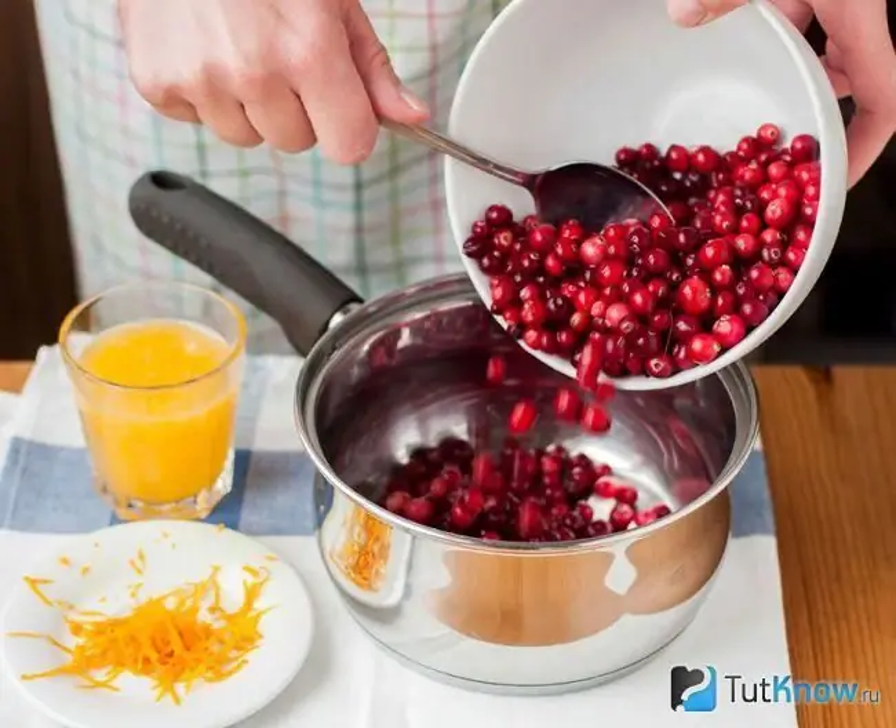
What is the depth value of the glass of orange juice located at (159,396)?
[A] 287 mm [B] 842 mm [C] 491 mm
-> B
Distance between the surface at (346,113) and the metal spoon located at (554,185) please
[A] 92 mm [B] 49 mm
-> A
Which one's further back, the surface at (334,15) or the surface at (239,461)?
[A] the surface at (239,461) [B] the surface at (334,15)
-> A
Compute the depth of the metal spoon in camera coordinates.
[A] 1207 mm [B] 817 mm
-> B
I want to know how far the glass of orange juice located at (159,396) is from the surface at (660,559).
[A] 220 mm [B] 333 mm
-> A
camera to the surface at (346,113) distance pls
[A] 775 mm [B] 487 mm
-> A
how far the surface at (239,461) from the surface at (334,15)
[A] 660 mm [B] 214 mm [C] 121 mm [D] 375 mm
-> B
Distance of the surface at (660,559) from the lens?
[A] 745 mm [B] 1485 mm [C] 2961 mm
-> A
